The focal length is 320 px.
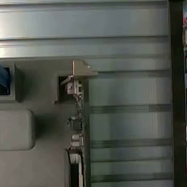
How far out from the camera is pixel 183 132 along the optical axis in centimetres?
36.3

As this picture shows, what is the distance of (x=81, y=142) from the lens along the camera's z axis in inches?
11.19

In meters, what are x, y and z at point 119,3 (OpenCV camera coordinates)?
(0.029, -0.101, 0.383)

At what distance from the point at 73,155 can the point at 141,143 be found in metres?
0.110

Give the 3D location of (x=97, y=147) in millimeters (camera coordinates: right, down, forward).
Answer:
(4, 63, 367)

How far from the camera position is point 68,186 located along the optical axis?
285 mm

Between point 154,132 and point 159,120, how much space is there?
1.5 cm

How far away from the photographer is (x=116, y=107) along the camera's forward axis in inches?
14.69

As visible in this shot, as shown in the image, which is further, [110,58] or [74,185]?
[110,58]

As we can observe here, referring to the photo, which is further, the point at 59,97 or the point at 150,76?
the point at 150,76

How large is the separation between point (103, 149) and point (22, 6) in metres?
0.190

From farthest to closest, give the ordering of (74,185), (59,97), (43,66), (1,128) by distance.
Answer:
(43,66), (59,97), (74,185), (1,128)

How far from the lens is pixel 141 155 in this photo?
14.61 inches

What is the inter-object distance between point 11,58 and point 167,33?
181 mm

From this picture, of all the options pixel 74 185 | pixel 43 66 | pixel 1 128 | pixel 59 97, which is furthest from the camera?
pixel 43 66

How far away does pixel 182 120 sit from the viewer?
364 mm

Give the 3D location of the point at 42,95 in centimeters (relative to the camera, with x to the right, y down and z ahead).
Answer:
(-5.8, 0.3, 36.1)

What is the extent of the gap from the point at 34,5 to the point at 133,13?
0.114m

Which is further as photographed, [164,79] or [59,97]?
[164,79]

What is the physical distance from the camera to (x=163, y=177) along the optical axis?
371 millimetres

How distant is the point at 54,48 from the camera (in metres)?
0.372

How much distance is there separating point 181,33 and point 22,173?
23.6 cm

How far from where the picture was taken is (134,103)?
0.375 meters
